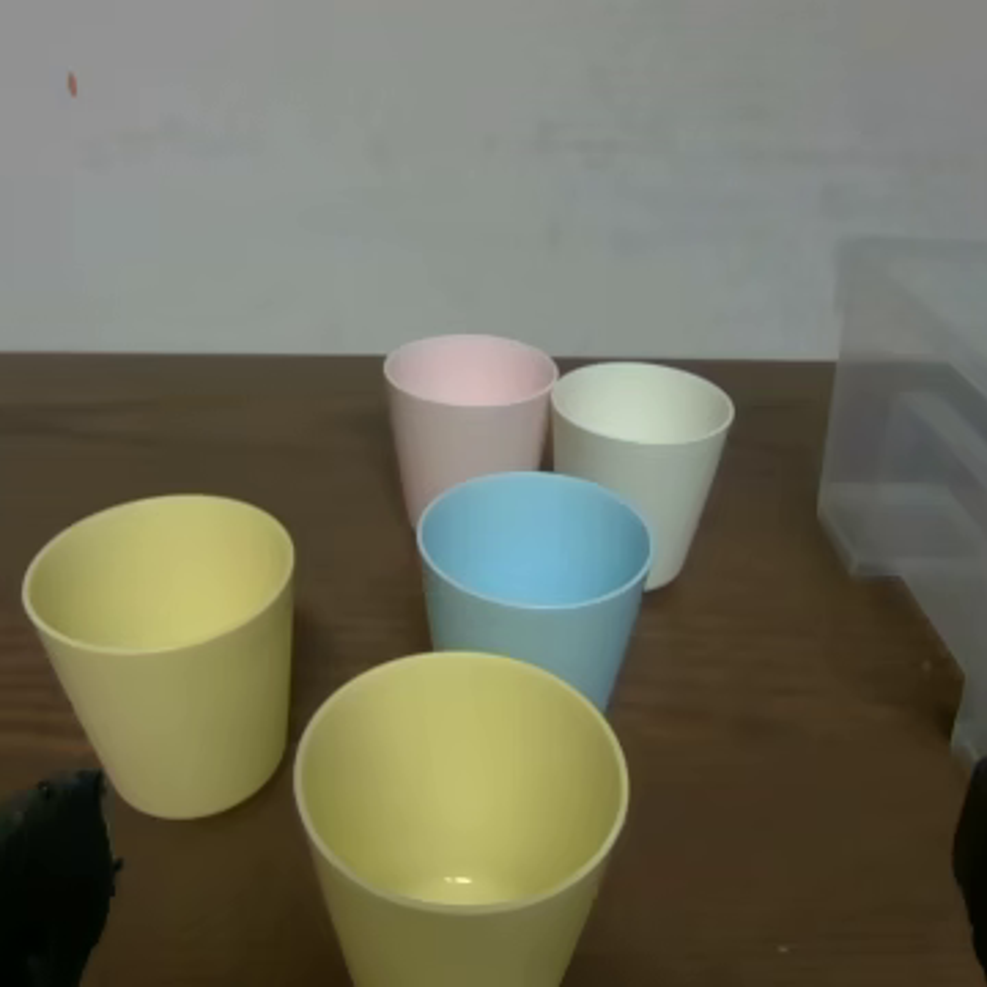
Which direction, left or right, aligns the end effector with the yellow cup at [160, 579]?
left
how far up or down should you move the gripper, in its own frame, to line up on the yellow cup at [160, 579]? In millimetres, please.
81 millimetres down
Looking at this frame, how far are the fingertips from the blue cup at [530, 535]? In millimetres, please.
226 millimetres
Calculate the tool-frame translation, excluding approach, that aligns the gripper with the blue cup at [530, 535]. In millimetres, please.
5 millimetres right and 82 millimetres down
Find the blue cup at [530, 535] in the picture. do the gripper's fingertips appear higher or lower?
lower
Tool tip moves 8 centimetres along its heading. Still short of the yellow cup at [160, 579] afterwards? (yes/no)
yes
